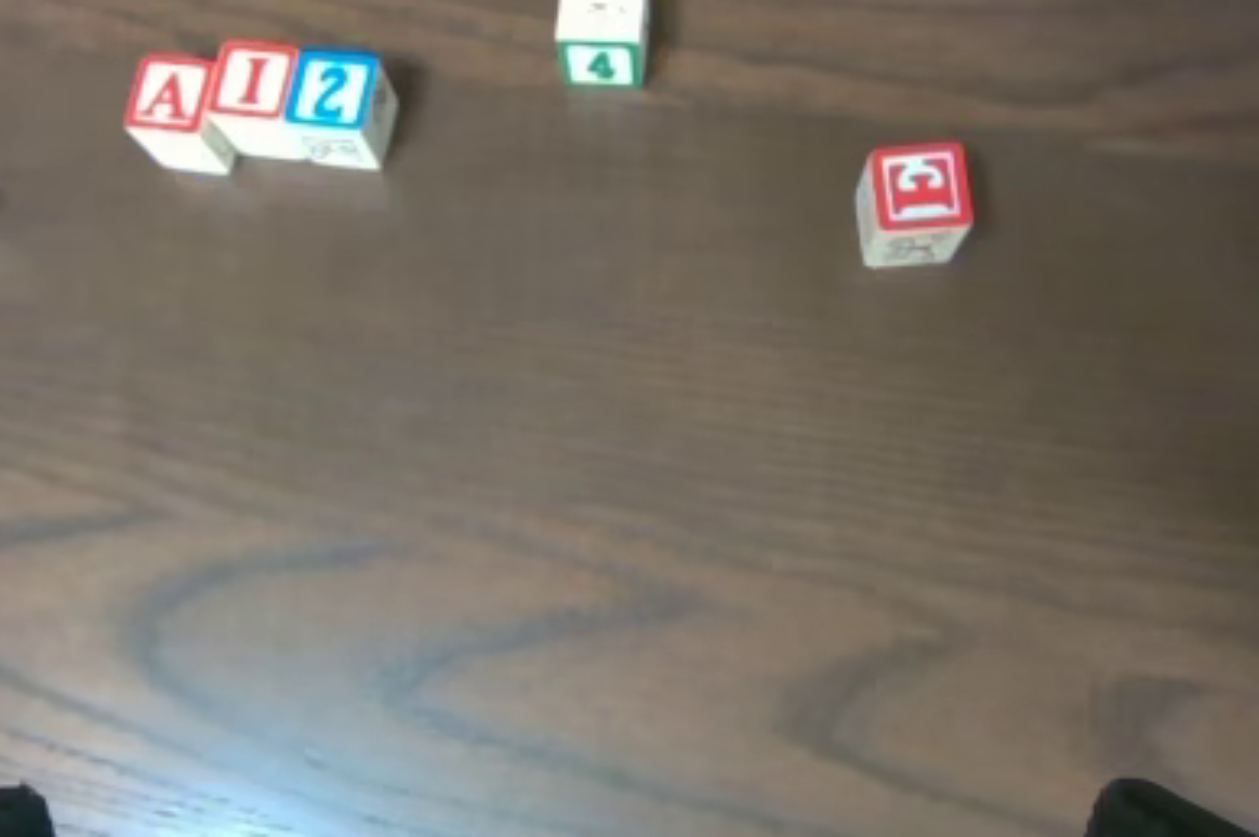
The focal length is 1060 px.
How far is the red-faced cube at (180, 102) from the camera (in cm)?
37.2
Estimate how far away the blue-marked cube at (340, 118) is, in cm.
37.2
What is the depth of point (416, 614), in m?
0.363
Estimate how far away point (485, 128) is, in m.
0.396
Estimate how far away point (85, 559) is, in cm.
38.1
